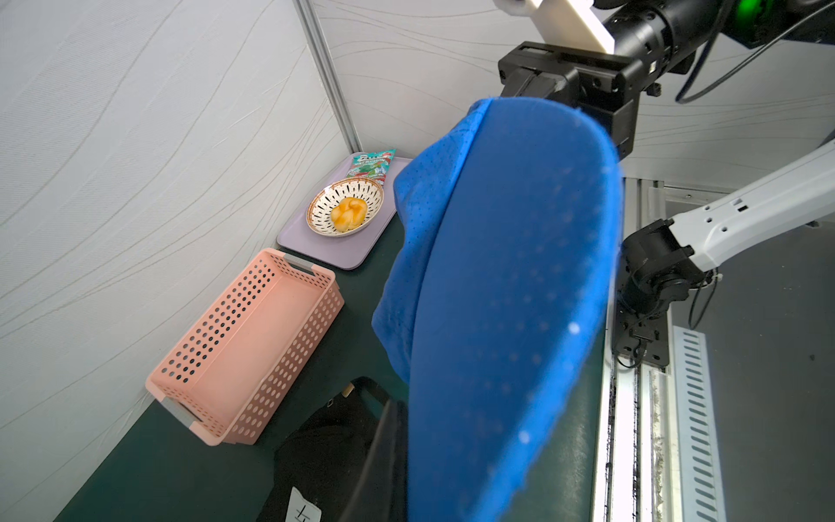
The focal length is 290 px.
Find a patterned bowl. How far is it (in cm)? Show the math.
Position in the image: (352, 187)
Edge pixels: (318, 233), (371, 180)
Apparent size = √((371 − 318)² + (233 − 180)²) = 75 px
Real size ≈ 19.1 cm
Depth = focal length × real size / apparent size = 290 × 19.1 / 75 = 73.9 cm
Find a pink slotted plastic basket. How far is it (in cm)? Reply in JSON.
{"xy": [222, 379], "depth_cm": 53.8}
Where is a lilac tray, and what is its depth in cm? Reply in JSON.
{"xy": [343, 252], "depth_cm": 66.9}
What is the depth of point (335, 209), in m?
0.724
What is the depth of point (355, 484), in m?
0.346
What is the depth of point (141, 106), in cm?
46.6
